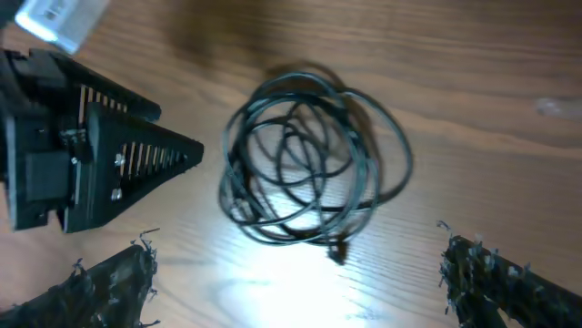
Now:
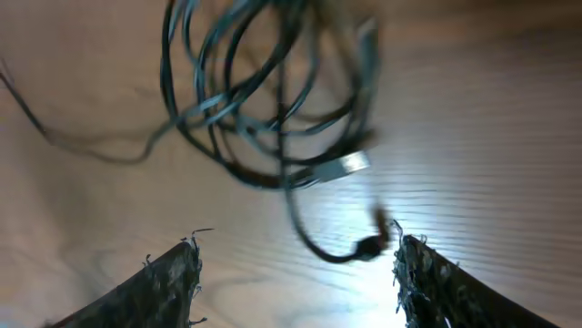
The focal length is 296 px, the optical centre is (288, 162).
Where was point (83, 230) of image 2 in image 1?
hidden
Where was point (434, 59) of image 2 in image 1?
[464, 155]
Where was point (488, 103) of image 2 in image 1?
[490, 192]
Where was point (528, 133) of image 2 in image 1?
[508, 216]
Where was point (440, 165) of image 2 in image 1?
[449, 223]
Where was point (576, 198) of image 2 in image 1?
[524, 261]
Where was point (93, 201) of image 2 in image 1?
hidden
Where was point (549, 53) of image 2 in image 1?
[531, 173]
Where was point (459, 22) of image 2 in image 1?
[486, 137]
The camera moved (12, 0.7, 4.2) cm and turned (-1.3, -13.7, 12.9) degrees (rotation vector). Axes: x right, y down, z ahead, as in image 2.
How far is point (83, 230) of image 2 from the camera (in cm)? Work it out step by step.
Same point in image 1: hidden, so can't triangulate
Depth by eye ~ 40.6 cm
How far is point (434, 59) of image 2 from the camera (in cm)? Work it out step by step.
Same point in image 1: (464, 155)
Lens distortion: small
With the camera's turn undone = (464, 155) rotated by (1.3, 13.7, -12.9) degrees = (570, 90)
Disparity in x = 570 - 434 = 136 px
Pixels from centre = 570 - 288 = 282 px
Depth = (focal length * move right - pixels from centre * move ahead) / disparity = (296 * 12 - 282 * 4.2) / 136 = (3552 - 1184.4) / 136 = 2367.6 / 136 = 17.4 cm
